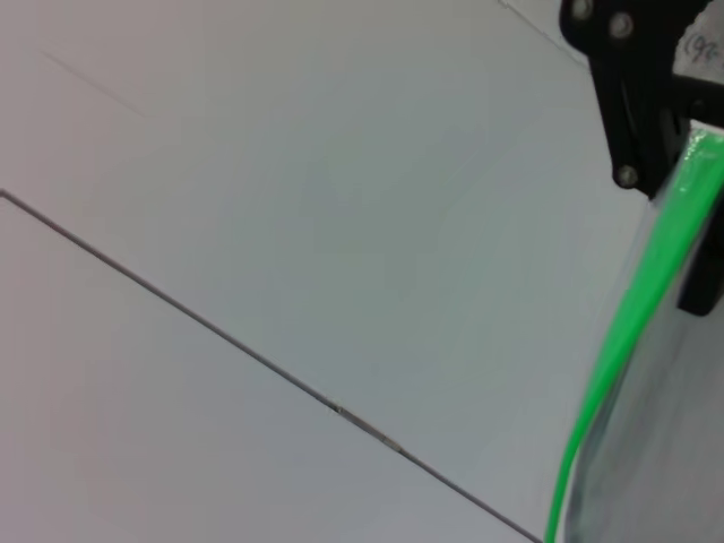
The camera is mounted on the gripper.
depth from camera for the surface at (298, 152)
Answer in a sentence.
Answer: The depth is 432 millimetres.
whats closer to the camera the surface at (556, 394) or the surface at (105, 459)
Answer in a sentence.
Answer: The nearer one is the surface at (105, 459).
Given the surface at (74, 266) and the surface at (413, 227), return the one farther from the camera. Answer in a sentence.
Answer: The surface at (413, 227) is further.
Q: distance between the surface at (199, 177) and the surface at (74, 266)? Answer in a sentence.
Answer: The distance is about 87 millimetres.
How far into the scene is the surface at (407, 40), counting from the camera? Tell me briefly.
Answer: Around 471 millimetres.
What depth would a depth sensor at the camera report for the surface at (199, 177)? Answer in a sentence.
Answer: I'd estimate 410 millimetres.
